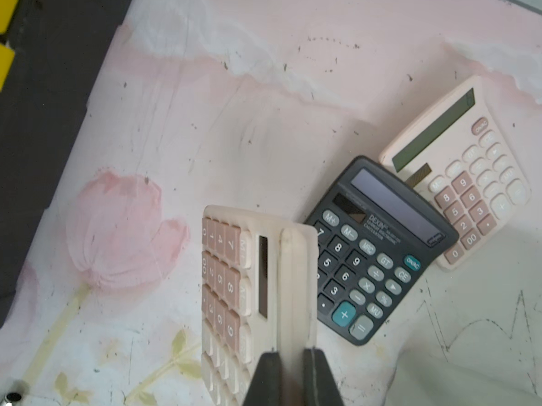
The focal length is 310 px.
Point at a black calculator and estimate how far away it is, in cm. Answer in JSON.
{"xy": [384, 233], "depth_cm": 28.9}
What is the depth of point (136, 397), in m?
0.300
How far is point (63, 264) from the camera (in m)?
0.291
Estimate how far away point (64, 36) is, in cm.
21.0
